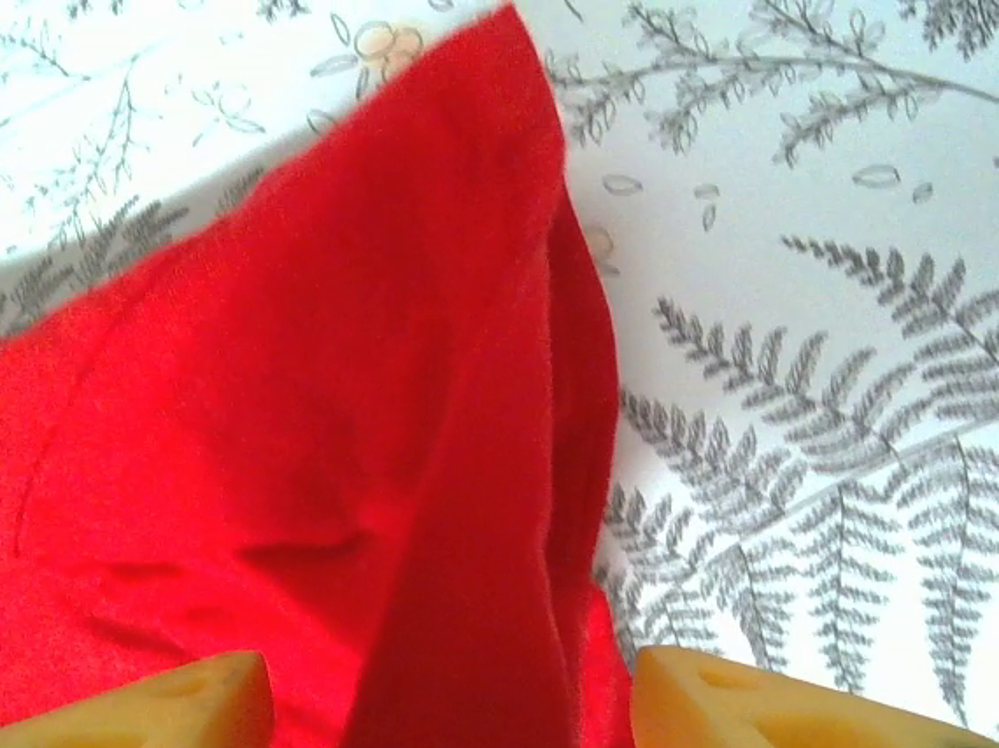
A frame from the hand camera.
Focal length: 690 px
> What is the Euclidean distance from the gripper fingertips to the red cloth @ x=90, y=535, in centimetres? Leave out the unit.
7.6
